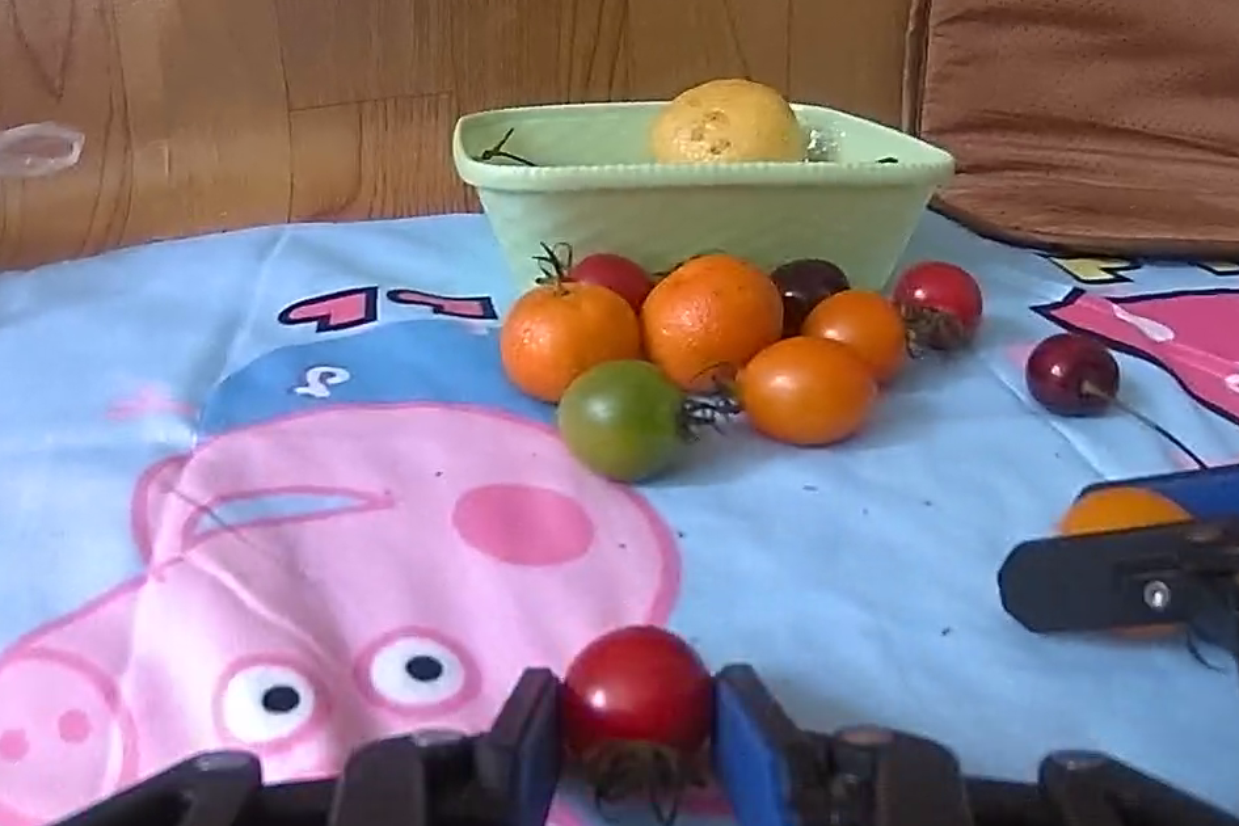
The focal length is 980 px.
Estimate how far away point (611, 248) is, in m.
0.304
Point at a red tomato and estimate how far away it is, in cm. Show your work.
Pixel: (637, 686)
Opposite edges: (563, 694), (712, 687)
Apparent size = √((712 - 563)² + (694 - 687)²) = 149 px
Real size ≈ 2.2 cm
Distance = focal length · real size / apparent size = 980 · 2.2 / 149 = 14.5 cm
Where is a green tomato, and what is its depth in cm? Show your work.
Pixel: (623, 413)
Opposite edges: (579, 376), (666, 463)
Apparent size = √((666 - 579)² + (463 - 376)²) = 123 px
Real size ≈ 2.9 cm
Distance = focal length · real size / apparent size = 980 · 2.9 / 123 = 23.1 cm
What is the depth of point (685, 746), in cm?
14.3
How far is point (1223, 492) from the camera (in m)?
0.183
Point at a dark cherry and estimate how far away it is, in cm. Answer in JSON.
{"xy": [1074, 378], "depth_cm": 25.7}
